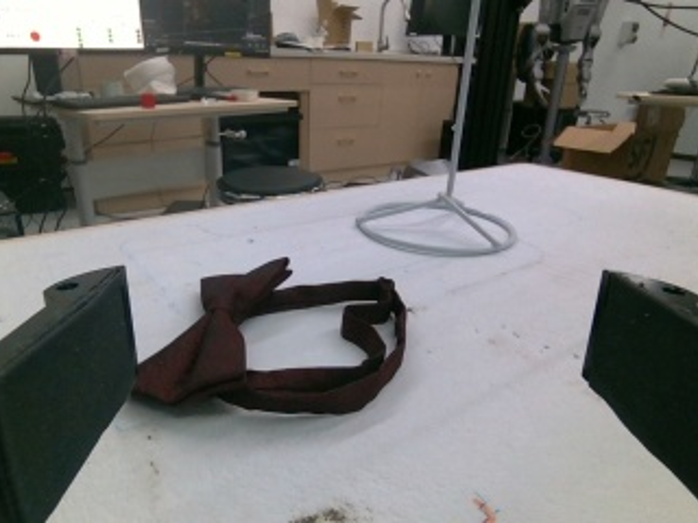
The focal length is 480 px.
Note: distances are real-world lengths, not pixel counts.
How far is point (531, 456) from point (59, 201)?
2682 mm

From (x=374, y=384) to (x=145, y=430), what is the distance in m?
0.094

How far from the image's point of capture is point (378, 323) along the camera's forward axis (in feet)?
0.866

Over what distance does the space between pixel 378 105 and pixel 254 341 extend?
10.440 feet

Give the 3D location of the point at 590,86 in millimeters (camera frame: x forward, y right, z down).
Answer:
(4246, 2074, -1520)

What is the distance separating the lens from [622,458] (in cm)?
18.5

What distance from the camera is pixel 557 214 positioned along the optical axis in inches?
19.40

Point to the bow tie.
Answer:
(280, 341)

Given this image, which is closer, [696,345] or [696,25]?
[696,345]

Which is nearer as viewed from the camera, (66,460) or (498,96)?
(66,460)

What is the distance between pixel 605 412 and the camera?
0.209 metres

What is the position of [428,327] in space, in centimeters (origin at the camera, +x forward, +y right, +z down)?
(26.7, 4.4, 3.7)

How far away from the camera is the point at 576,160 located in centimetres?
229.9

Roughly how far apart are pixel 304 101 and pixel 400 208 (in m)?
2.592

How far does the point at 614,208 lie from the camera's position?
1.727ft

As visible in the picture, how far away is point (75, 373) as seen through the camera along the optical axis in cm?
6.8

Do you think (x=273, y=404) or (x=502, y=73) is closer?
(x=273, y=404)

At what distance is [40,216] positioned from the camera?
227.0 cm
